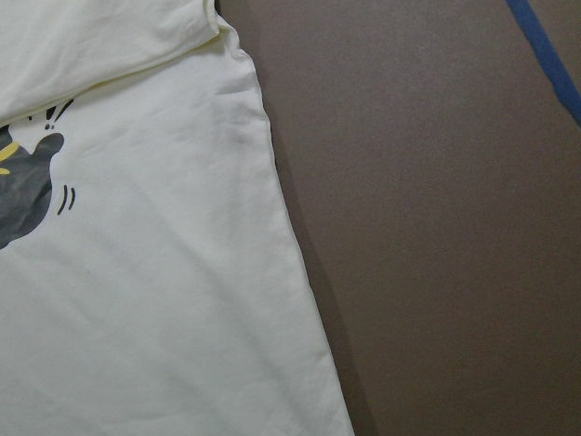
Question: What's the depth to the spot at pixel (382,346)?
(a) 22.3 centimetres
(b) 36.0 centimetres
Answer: (a) 22.3 centimetres

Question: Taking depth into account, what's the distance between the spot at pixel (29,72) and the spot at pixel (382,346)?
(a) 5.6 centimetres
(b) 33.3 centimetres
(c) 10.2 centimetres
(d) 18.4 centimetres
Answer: (b) 33.3 centimetres

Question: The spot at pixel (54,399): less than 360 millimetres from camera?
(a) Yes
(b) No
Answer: (a) Yes

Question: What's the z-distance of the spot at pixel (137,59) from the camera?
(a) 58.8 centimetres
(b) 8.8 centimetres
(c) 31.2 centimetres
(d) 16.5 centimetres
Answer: (c) 31.2 centimetres

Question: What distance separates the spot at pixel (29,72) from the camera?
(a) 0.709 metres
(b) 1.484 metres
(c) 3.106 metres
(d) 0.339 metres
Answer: (d) 0.339 metres

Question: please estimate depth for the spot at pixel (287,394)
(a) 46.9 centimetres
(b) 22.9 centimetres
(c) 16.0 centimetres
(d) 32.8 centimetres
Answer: (b) 22.9 centimetres

